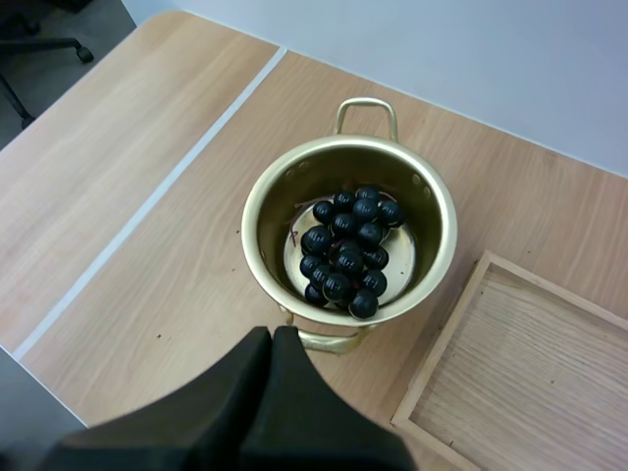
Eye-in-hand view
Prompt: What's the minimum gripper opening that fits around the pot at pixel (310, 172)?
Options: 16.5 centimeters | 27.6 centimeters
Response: 16.5 centimeters

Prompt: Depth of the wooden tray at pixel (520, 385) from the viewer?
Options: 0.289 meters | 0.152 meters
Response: 0.289 meters

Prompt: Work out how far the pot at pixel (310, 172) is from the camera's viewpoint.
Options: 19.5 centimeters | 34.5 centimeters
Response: 34.5 centimeters

